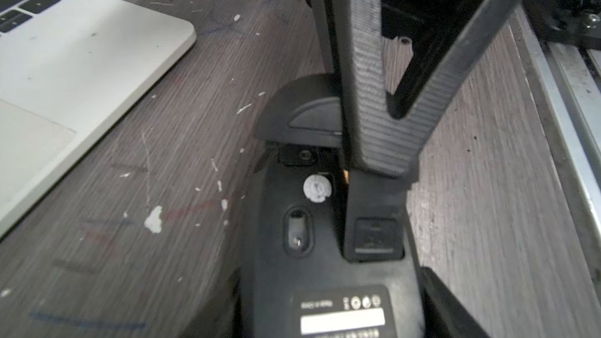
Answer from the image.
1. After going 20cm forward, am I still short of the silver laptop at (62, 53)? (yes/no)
No
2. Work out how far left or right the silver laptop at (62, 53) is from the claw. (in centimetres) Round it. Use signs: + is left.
15
